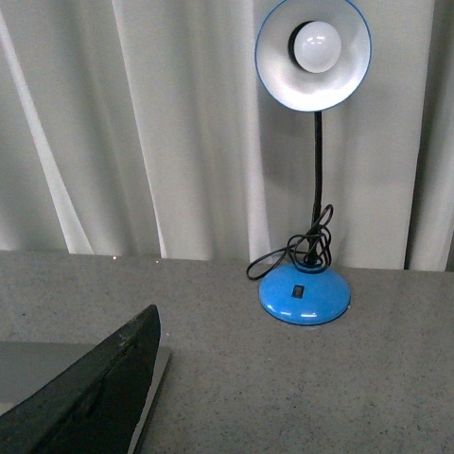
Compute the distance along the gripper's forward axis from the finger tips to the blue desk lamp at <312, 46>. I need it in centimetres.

33.6

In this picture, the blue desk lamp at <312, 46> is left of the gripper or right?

right

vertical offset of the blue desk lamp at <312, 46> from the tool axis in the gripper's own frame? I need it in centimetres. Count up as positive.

4.3

